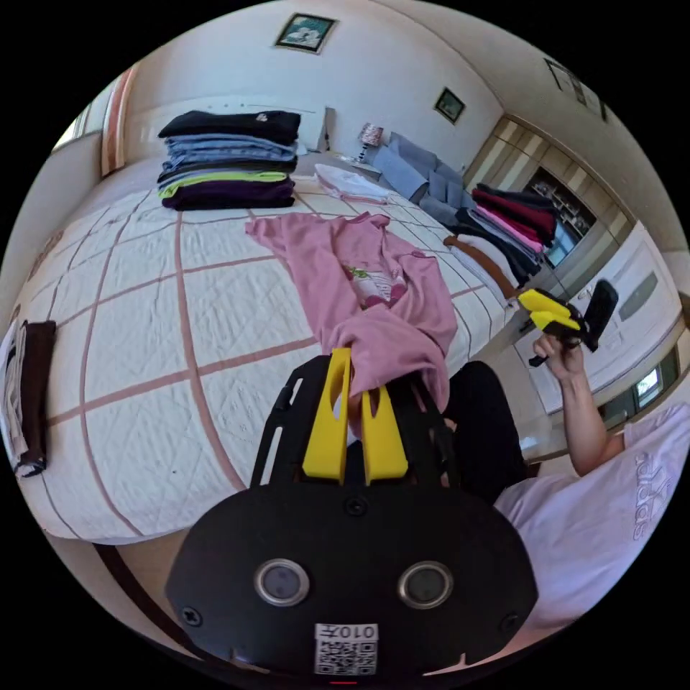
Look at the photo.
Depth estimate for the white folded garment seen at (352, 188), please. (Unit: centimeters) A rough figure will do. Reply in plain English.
The white folded garment seen at (352, 188) lies at roughly 63 cm from the camera.

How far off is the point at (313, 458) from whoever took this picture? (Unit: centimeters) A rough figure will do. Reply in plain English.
The point at (313, 458) appears at a camera distance of 7 cm.

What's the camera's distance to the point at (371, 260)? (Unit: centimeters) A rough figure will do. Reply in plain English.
The distance between the lens and the point at (371, 260) is 41 cm.

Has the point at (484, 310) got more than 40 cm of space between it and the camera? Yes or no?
Yes

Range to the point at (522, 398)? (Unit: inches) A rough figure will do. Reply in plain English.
In this image, the depth of the point at (522, 398) is roughly 62 in.

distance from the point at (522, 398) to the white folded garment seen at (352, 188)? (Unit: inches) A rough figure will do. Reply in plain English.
As the crow flies, the point at (522, 398) to the white folded garment seen at (352, 188) is 90 in.

